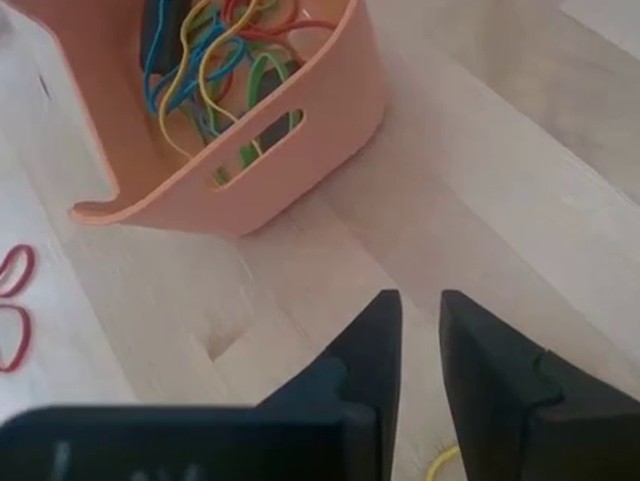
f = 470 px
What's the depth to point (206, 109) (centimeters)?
Approximately 26 cm
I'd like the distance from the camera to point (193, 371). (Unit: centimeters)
Approximately 24 cm
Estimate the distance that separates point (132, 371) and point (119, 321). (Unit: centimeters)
Approximately 3 cm
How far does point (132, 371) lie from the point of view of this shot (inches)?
Approximately 10 in
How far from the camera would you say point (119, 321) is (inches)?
Approximately 11 in
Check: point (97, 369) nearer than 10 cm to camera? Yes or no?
No
